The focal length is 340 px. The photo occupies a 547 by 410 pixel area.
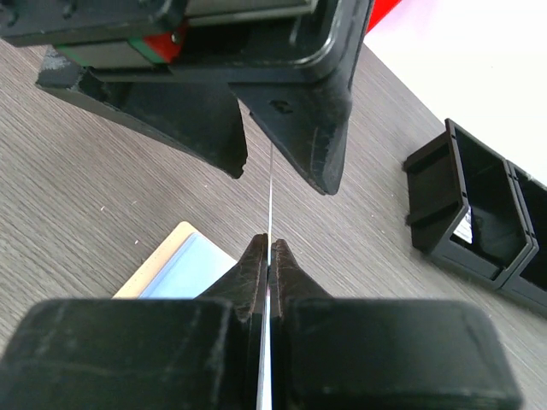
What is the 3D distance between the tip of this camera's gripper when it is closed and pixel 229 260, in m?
0.126

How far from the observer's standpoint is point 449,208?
36.3cm

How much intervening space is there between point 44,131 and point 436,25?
1.904ft

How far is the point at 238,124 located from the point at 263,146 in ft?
0.676

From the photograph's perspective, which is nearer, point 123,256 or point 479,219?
point 123,256

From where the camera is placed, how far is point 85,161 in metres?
0.249

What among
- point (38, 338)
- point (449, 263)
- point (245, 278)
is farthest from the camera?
point (449, 263)

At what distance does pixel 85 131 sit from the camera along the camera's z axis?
259 mm

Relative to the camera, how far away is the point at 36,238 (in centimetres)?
21.2

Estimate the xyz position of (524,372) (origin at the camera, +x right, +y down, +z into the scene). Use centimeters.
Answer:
(30.0, 20.2, 39.9)

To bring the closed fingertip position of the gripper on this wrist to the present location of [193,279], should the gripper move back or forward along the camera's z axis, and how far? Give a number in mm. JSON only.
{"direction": "forward", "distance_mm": 96}

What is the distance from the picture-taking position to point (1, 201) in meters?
0.211

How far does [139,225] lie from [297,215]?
14.7 cm

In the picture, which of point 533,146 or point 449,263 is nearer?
point 449,263

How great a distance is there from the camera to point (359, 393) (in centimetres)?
2.9

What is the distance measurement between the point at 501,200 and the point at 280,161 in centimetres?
30.6

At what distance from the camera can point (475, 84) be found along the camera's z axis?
1.862 ft

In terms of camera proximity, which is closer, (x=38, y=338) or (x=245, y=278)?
(x=38, y=338)

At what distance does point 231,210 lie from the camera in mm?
294

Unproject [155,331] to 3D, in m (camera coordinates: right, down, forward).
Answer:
(-0.012, 0.012, 0.032)

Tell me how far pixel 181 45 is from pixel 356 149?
0.388 meters

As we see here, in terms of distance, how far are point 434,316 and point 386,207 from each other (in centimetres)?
39.2

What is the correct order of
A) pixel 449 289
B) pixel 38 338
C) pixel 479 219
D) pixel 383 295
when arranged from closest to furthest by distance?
pixel 38 338, pixel 383 295, pixel 449 289, pixel 479 219

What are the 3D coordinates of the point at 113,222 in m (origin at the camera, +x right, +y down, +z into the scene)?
(-0.116, 0.013, 0.240)

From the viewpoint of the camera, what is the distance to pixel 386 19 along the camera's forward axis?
0.572m

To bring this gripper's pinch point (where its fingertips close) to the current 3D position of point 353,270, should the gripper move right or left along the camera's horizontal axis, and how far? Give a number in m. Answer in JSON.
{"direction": "right", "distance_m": 0.081}

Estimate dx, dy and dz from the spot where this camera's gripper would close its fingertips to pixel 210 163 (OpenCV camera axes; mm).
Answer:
(-23, -35, -14)
